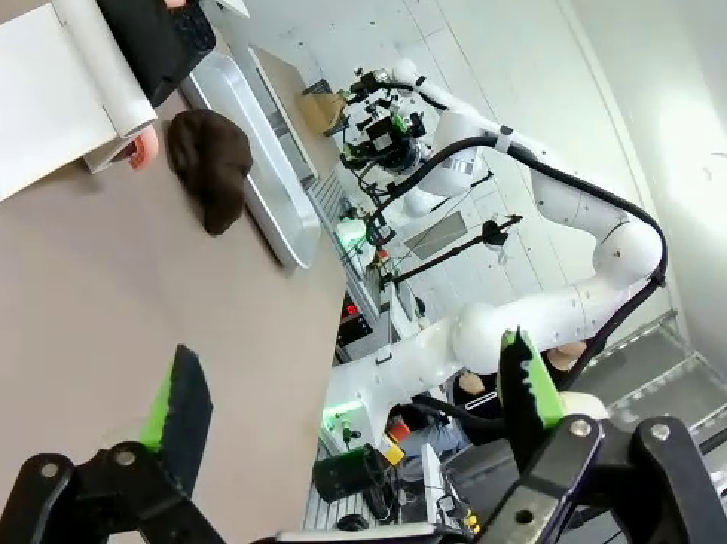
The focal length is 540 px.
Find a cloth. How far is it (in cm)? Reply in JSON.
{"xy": [210, 167], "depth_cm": 54.7}
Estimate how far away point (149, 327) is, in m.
0.37
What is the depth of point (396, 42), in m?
3.80
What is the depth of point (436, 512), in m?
0.98
